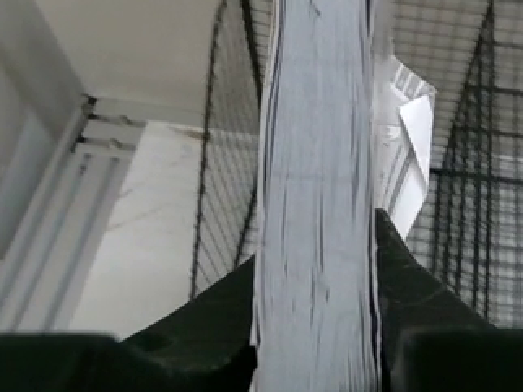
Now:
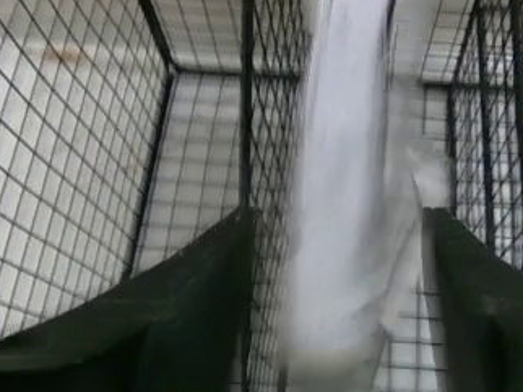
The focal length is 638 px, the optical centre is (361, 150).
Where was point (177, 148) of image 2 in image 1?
hidden
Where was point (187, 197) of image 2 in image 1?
hidden
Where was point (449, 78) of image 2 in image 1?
[443, 169]
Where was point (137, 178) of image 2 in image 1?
[245, 215]
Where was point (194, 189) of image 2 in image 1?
hidden
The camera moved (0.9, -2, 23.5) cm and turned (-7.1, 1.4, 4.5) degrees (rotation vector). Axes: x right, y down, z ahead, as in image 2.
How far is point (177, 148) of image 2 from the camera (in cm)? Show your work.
Match in image 1: hidden, so can't triangulate
Estimated depth ≈ 38.7 cm
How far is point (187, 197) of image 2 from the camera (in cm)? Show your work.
Match in image 1: hidden, so can't triangulate
Estimated depth ≈ 37.5 cm
